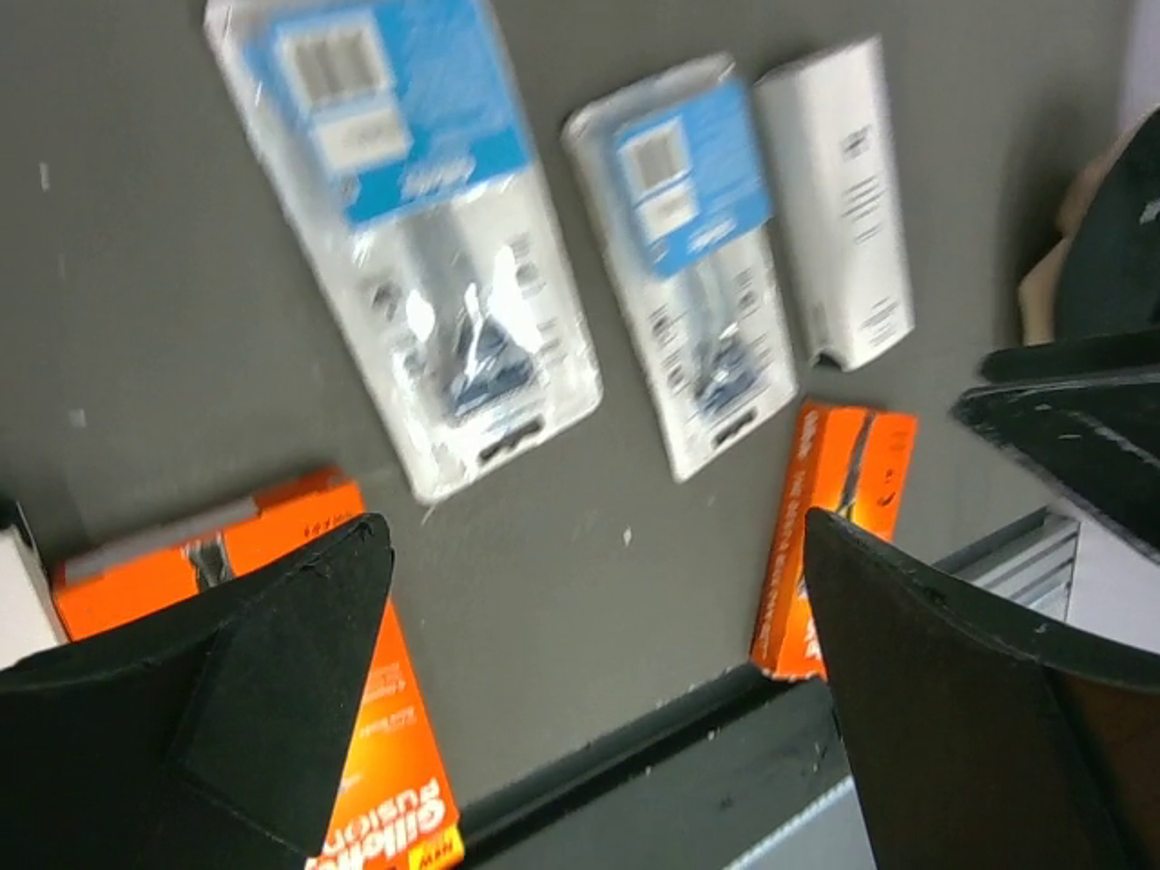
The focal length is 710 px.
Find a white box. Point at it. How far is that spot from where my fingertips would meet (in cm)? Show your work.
Where the fingertips would meet: pixel (593, 527), depth ≈ 14.9 cm
White box: pixel (823, 107), depth ≈ 35.6 cm
Forward = object depth - fingertip depth = 35.6 - 14.9 = 20.7 cm
Right of the fingertips ≈ 11.8 cm
Down from the fingertips ≈ -18.5 cm
Total distance = √(forward² + right² + down²) = √(20.7² + 11.8² + (-18.5)²) = 30.2 cm
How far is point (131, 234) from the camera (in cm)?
23.0
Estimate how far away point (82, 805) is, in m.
0.063
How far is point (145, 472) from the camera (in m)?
0.247
